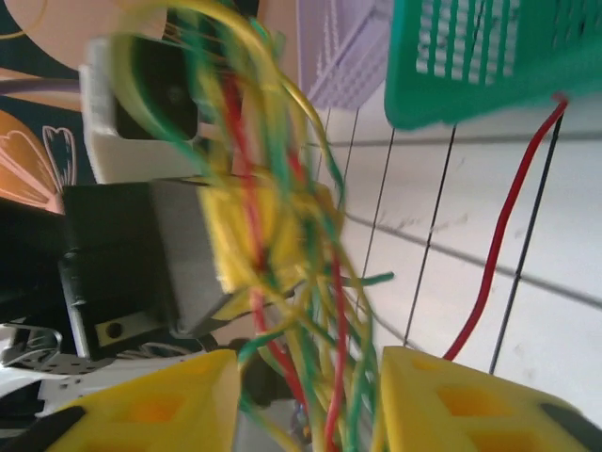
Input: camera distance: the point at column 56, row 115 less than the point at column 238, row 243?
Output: No
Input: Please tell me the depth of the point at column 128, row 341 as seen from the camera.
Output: 146 mm
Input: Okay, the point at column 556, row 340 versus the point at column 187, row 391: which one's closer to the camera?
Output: The point at column 187, row 391
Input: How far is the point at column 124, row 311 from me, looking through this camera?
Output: 146 mm
